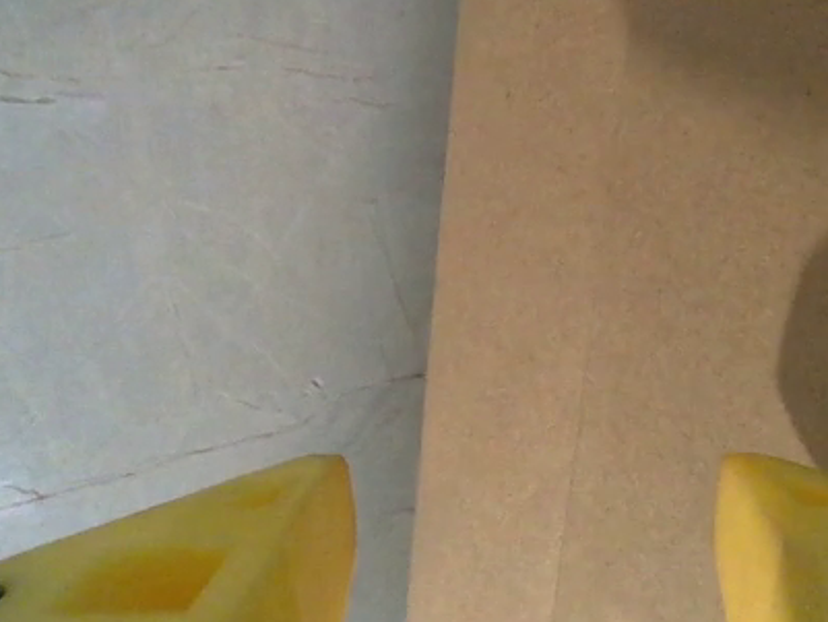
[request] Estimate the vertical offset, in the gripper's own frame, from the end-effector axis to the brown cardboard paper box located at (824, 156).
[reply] Up: 3.7 centimeters
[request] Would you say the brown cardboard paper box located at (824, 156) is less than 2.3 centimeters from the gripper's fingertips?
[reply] Nope
